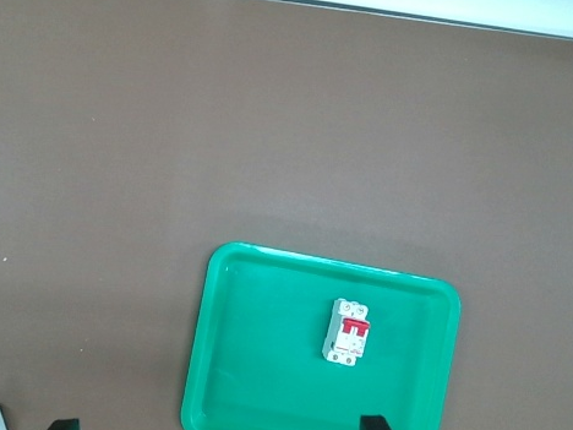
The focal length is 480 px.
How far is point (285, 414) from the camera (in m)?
0.635
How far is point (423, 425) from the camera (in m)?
0.621
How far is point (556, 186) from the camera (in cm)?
64.1
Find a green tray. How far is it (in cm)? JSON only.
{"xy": [263, 395], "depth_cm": 63.5}
